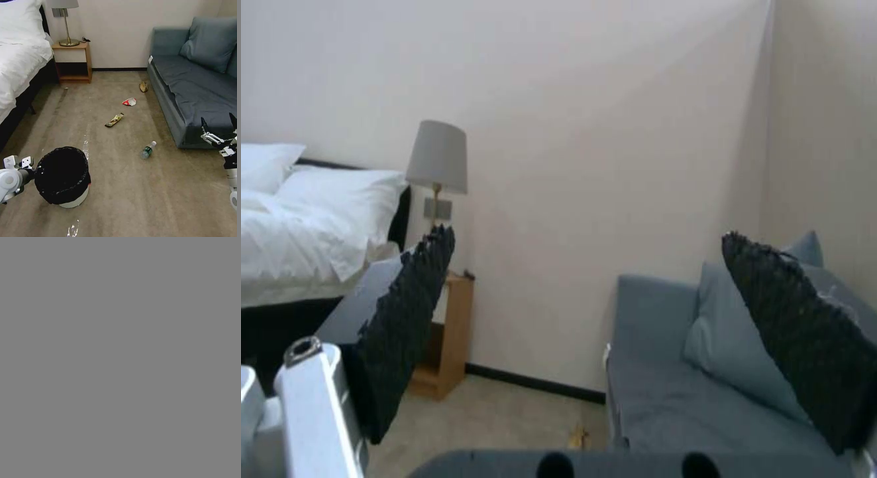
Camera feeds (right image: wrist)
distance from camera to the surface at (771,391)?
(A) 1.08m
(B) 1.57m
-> A
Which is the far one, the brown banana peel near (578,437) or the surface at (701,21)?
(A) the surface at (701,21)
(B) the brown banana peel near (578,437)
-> A
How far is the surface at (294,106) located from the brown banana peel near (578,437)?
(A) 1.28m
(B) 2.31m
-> B
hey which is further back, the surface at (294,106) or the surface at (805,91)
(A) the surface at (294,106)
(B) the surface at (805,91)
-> A
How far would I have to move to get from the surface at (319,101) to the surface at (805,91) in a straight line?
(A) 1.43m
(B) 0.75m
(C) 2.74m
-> C
